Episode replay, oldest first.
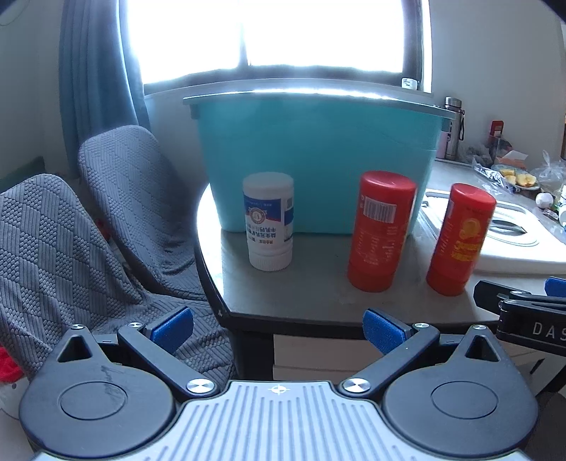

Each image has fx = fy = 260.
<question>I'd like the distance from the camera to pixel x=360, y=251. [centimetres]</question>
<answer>23.7 cm</answer>
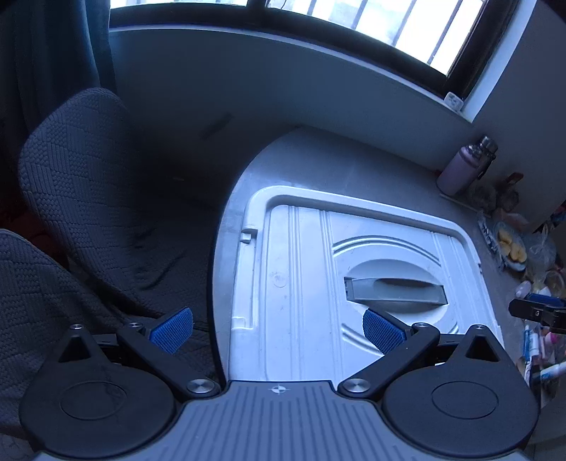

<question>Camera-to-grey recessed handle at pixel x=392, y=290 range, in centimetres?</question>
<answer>24.8 cm</answer>
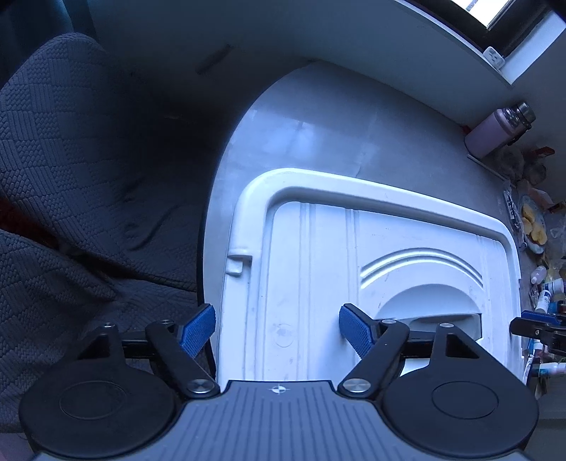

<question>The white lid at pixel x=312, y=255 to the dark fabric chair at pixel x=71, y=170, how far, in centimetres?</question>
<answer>52.8 cm</answer>
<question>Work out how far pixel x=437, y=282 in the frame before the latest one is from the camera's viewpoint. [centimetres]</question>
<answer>26.9 cm</answer>
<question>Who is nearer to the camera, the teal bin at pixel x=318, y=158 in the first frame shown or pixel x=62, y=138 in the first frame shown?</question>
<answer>The teal bin at pixel x=318, y=158 in the first frame shown</answer>
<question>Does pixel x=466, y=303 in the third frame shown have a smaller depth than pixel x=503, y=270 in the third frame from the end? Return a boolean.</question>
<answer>True</answer>
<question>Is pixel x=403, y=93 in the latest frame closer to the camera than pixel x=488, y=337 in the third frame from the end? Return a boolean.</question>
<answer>False</answer>
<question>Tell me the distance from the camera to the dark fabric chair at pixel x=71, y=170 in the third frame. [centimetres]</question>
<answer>40.3 cm</answer>
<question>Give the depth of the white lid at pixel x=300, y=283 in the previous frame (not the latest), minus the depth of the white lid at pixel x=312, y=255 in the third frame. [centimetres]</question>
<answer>6.9 cm</answer>
